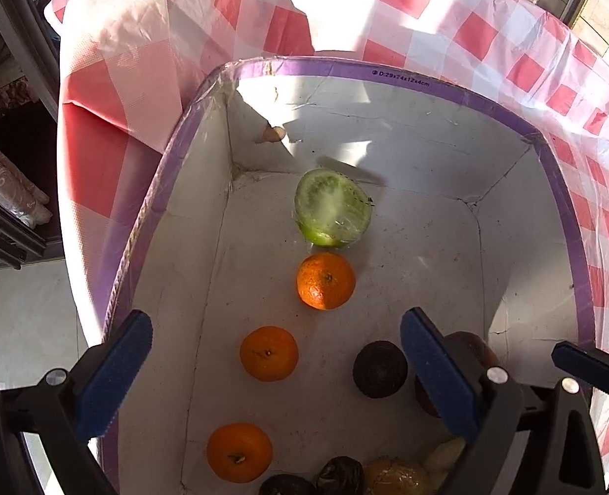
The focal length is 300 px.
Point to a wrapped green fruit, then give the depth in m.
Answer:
(333,209), 0.221 m

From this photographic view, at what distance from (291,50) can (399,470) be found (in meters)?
0.392

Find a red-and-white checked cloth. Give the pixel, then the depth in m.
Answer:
[427,0], 0.252 m

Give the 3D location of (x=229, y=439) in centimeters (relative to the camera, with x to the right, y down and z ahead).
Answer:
(-4.4, 12.4, 16.3)

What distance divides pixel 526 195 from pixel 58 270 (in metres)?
1.322

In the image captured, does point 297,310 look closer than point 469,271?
Yes

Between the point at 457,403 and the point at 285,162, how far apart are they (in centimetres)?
22.5

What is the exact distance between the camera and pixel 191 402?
195mm

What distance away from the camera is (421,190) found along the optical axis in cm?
26.9

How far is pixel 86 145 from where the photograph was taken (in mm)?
88

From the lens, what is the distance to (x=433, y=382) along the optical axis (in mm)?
86

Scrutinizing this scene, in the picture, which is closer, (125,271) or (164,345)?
(125,271)

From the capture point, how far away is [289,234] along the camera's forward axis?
246mm

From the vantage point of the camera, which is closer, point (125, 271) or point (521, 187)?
point (125, 271)

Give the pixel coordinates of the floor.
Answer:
[21,322]

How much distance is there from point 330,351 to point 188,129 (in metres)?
0.178

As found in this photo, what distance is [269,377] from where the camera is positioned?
0.188m

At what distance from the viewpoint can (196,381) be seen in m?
0.200

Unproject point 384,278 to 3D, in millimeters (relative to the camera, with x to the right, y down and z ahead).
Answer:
(65, 26, 242)

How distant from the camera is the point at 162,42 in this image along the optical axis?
0.353 feet
